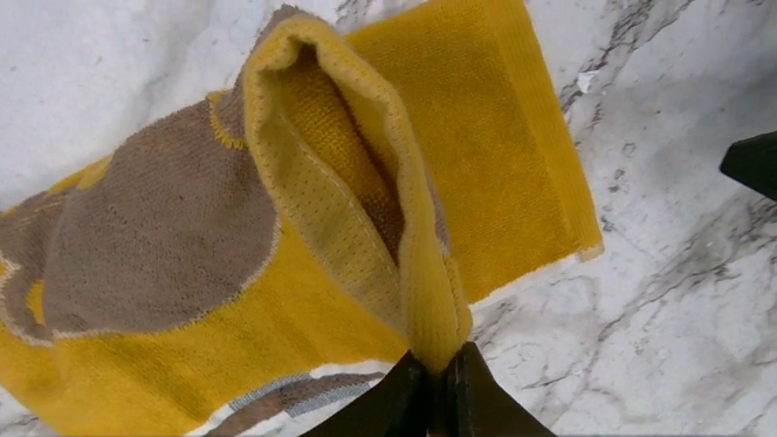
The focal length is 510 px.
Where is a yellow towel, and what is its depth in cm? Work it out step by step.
Location: (200, 292)
Endpoints: (40, 416), (542, 62)
Apparent size = sqrt((542 - 40)^2 + (416 - 62)^2) = 614 px
Real size ≈ 27.2 cm
Distance from the camera = focal length * real size / apparent size = 510 * 27.2 / 614 = 22.6 cm
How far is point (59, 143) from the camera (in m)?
0.194
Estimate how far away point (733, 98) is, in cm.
23.0
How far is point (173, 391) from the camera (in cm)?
23.1
